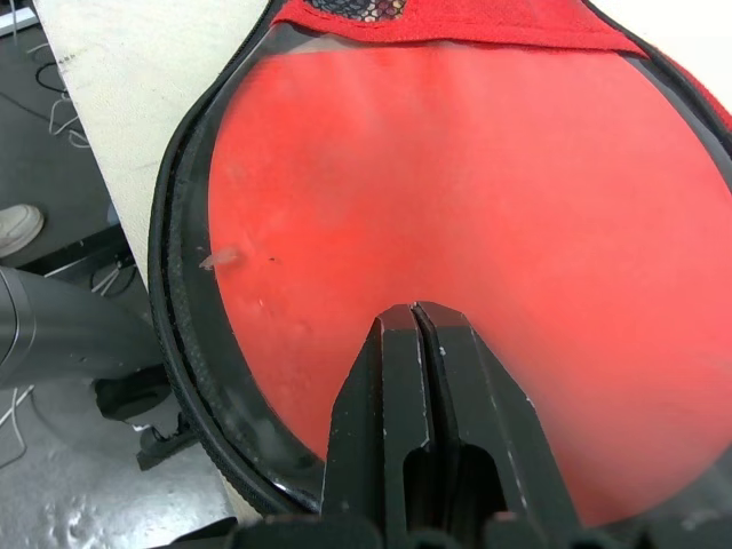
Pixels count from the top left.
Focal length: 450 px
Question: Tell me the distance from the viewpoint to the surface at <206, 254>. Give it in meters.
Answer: 0.112 m from the camera.

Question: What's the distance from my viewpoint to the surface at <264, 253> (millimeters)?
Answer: Somewhere near 113 mm.

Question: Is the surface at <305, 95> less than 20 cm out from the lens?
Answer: Yes

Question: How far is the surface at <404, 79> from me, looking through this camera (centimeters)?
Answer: The camera is 13.6 cm from the surface at <404, 79>.

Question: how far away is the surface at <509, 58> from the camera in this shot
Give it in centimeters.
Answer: Approximately 14.4 cm.

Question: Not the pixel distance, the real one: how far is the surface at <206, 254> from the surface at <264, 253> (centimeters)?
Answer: About 1.4 cm, straight-line.

